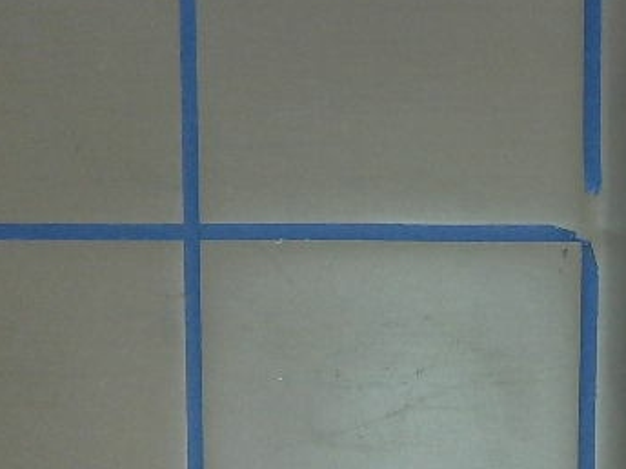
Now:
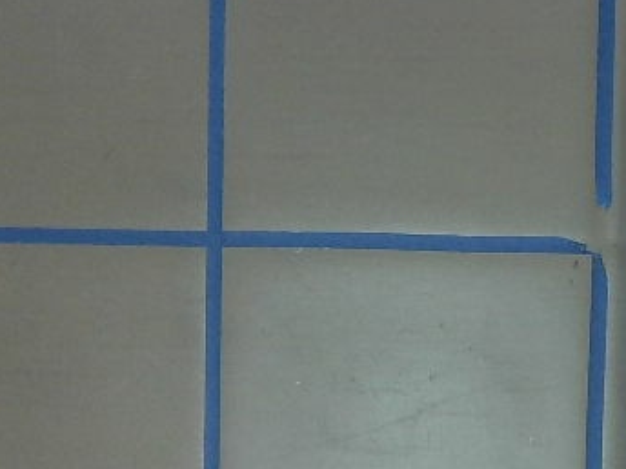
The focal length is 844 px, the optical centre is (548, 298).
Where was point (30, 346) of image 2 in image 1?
[5, 345]
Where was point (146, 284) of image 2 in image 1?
[122, 279]
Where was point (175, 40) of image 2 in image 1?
[145, 26]
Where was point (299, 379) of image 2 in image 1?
[282, 374]
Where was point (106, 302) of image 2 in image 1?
[82, 299]
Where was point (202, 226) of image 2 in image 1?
[179, 219]
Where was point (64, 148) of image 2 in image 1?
[34, 140]
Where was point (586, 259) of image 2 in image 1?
[576, 246]
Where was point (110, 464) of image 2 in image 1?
[91, 464]
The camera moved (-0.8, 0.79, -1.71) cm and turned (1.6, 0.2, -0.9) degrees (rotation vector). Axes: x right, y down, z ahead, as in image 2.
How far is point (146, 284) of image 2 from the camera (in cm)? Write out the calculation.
Same point in image 1: (122, 279)
Lens distortion: small
Corrected for the turn = (122, 279) rotated by (-1.6, -0.2, 0.9) degrees = (119, 296)
Parallax in x = 119 − 146 = -27 px
Pixels from centre = 119 − 548 = -429 px
Depth = (focal length × move right − pixels from centre × move ahead) ÷ parallax = (844 × (-0.8) − (-429) × (-1.71)) ÷ (-27) = (-675.2 − 733.59) ÷ (-27) = -1408.79 ÷ (-27) = 52.2 cm
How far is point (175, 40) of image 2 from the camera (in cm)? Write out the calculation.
Same point in image 1: (145, 26)
Lens distortion: small
Corrected for the turn = (145, 26) rotated by (-1.6, -0.2, 0.9) degrees = (149, 45)
Parallax in x = 149 − 175 = -26 px
Pixels from centre = 149 − 548 = -399 px
Depth = (focal length × move right − pixels from centre × move ahead) ÷ parallax = (844 × (-0.8) − (-399) × (-1.71)) ÷ (-26) = (-675.2 − 682.29) ÷ (-26) = -1357.49 ÷ (-26) = 52.2 cm
